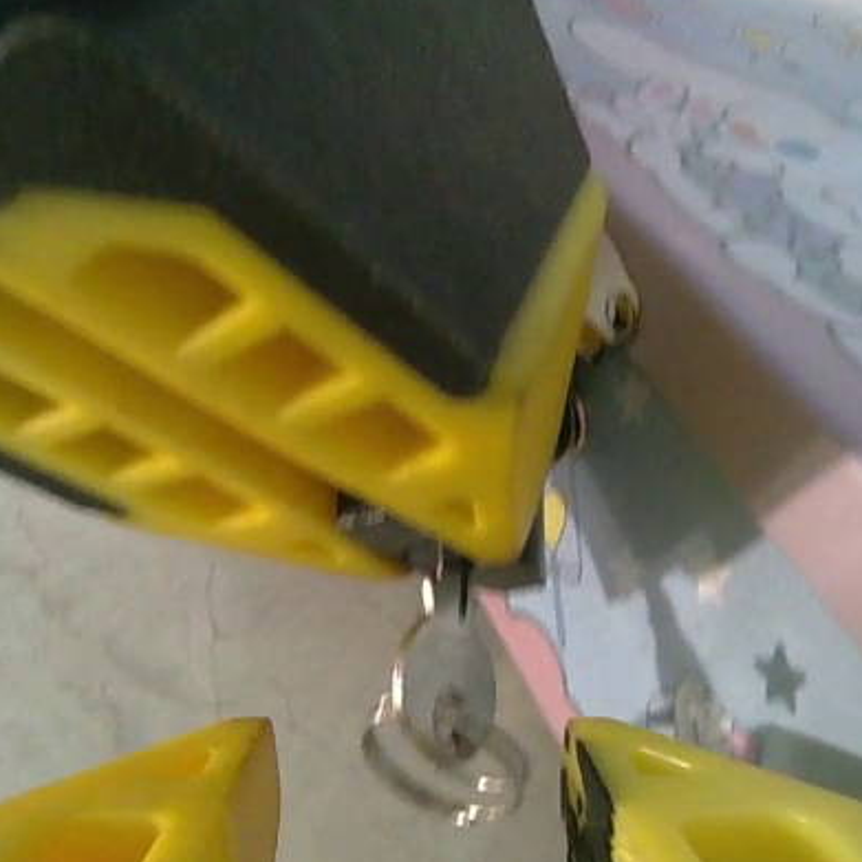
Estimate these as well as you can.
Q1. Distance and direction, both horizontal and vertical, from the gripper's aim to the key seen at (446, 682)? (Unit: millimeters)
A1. right 3mm; up 4mm

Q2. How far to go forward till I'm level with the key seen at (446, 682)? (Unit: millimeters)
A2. 9mm

